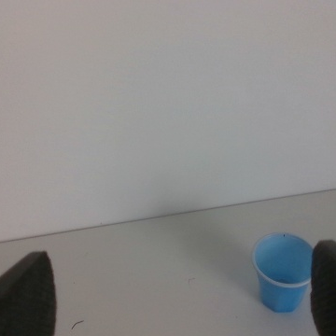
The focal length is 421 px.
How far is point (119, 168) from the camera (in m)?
0.570
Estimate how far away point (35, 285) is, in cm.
10.1
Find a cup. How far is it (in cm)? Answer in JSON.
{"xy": [283, 273], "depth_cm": 50.9}
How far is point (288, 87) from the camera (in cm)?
52.4
